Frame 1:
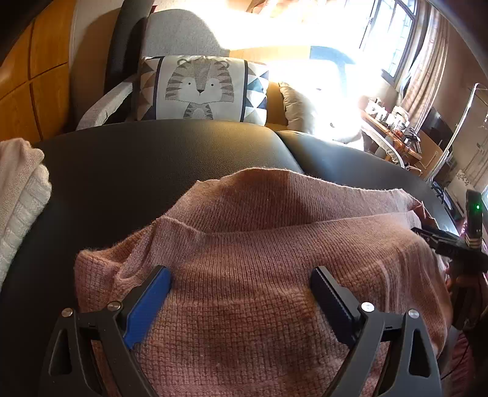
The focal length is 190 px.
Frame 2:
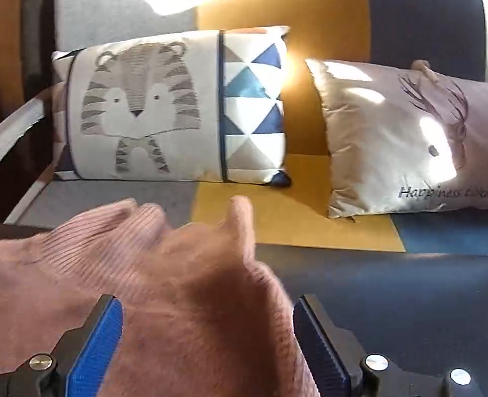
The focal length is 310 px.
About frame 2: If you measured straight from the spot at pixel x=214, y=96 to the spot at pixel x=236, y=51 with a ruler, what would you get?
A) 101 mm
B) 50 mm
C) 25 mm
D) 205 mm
A
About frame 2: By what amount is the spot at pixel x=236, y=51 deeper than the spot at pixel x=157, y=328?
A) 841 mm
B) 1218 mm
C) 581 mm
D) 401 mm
D
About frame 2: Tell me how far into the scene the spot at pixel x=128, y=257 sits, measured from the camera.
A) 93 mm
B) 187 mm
B
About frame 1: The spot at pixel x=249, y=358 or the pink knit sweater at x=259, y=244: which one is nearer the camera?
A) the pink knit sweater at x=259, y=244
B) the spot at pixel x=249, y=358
B
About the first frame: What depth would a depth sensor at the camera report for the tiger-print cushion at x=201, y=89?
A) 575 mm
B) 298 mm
A
